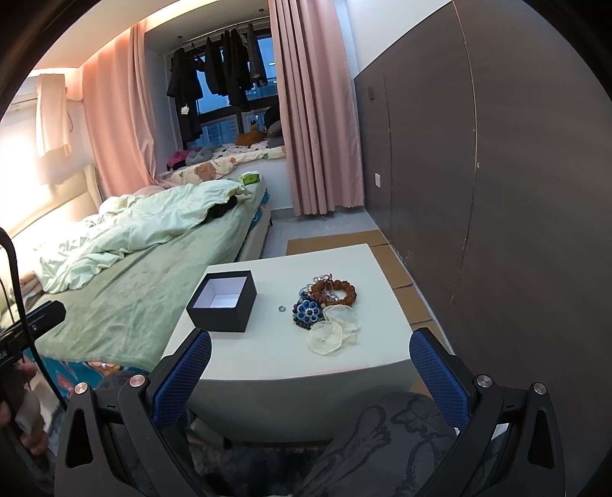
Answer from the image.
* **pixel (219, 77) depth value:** 165 cm
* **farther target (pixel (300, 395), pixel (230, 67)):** Pixel (230, 67)
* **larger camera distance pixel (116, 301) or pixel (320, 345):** Pixel (116, 301)
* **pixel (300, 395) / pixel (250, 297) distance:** 21 cm
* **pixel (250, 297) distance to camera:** 45 cm
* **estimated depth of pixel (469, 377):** 6 cm
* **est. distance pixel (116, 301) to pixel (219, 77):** 226 cm
